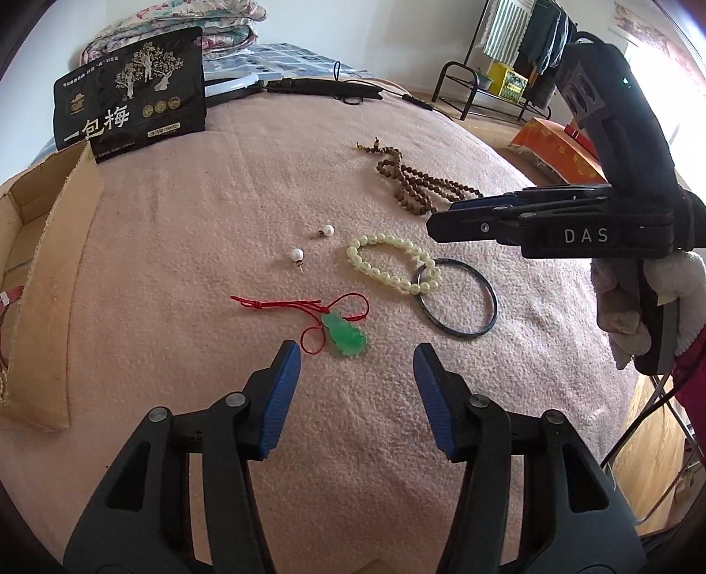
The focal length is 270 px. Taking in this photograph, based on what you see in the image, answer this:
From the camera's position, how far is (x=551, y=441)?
0.163 feet

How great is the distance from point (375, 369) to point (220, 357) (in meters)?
0.088

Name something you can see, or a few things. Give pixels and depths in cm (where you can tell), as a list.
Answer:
- red cord [314,305]
- cardboard box [48,264]
- brown bead necklace [419,181]
- wooden floor [493,128]: 160.7 cm
- pale bead bracelet [392,262]
- pink blanket [185,247]: 17.0 cm

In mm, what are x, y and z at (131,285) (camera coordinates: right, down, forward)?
(-155, 5, 143)

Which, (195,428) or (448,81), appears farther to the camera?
(448,81)

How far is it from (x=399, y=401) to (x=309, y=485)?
6.7 cm

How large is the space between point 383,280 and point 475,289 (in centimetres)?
7.7

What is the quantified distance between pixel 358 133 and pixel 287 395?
0.328 meters

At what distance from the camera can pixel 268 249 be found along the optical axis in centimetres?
18.3

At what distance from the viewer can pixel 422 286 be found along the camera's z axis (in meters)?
0.182

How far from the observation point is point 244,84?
35.0 cm

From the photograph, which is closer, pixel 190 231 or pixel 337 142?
pixel 190 231

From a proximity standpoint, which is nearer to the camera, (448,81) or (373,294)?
(373,294)

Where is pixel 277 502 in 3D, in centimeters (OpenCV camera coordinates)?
(-3.7, 11.0, 9.6)

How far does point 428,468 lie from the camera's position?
11.8cm

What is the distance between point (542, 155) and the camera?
1.197 m

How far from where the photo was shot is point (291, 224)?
7.87 inches

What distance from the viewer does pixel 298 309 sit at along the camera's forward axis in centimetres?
16.1
